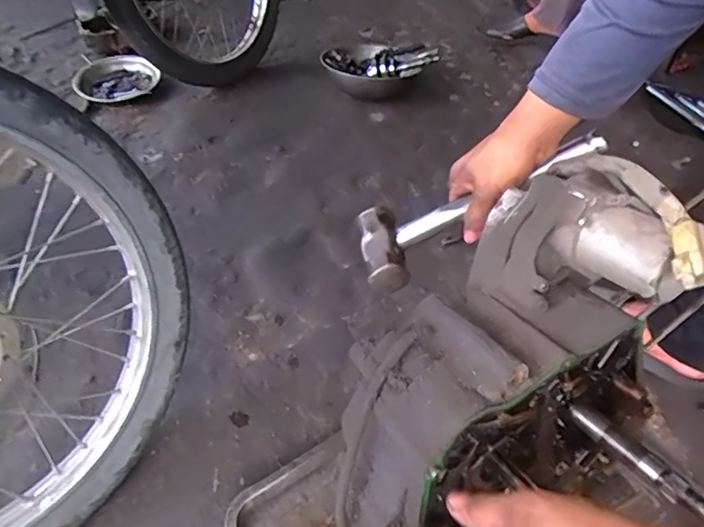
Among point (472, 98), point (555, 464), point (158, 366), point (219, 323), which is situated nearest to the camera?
point (555, 464)

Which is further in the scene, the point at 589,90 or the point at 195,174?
the point at 195,174

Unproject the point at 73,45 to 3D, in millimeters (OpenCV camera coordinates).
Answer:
(-802, -629, 1460)

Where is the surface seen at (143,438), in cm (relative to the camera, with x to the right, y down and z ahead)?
(-25.6, 21.5, 62.2)

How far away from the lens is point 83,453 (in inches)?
23.30

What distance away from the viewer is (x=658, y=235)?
1.031ft

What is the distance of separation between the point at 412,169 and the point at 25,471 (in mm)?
831

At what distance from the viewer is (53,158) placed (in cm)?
49.6

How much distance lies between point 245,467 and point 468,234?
40.7cm

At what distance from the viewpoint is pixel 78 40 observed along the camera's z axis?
1.453 metres

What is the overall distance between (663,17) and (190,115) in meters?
1.070

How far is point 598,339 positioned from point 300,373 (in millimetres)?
489

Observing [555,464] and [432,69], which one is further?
[432,69]

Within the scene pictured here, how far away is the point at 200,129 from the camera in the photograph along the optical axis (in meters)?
1.199

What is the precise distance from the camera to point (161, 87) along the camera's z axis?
1314 mm

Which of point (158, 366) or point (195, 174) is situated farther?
point (195, 174)

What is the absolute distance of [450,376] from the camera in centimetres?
32.8

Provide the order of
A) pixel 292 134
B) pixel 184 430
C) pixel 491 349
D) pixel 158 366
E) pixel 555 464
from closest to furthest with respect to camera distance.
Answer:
pixel 491 349, pixel 555 464, pixel 158 366, pixel 184 430, pixel 292 134

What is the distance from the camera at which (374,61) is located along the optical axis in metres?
1.310

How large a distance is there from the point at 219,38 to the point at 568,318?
143.6cm

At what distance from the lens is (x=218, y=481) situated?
632mm

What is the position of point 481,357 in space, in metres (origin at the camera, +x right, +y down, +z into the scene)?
(0.084, 0.061, 0.327)

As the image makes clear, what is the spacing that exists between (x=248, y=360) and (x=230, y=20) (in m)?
1.149
